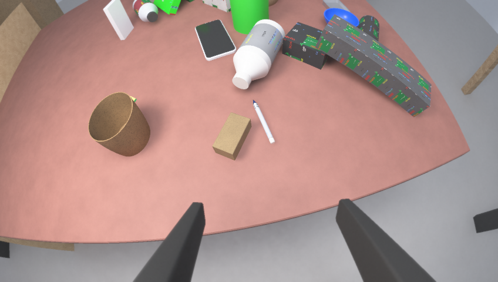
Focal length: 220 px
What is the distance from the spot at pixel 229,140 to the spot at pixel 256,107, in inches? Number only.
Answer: 3
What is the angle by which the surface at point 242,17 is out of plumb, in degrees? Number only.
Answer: 0
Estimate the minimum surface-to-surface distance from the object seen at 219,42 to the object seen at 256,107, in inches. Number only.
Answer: 5
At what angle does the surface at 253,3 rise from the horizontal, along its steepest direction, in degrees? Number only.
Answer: 90
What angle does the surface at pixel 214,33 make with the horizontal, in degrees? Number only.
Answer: 0
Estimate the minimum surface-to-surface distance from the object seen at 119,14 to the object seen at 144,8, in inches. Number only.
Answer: 1
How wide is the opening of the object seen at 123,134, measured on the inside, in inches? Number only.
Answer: 4
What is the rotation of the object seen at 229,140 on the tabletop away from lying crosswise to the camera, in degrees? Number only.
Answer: 66
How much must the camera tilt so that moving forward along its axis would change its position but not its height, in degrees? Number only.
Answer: 64
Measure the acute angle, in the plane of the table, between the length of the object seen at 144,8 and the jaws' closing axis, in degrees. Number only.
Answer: 53
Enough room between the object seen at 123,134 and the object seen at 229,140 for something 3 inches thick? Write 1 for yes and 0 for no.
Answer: 1
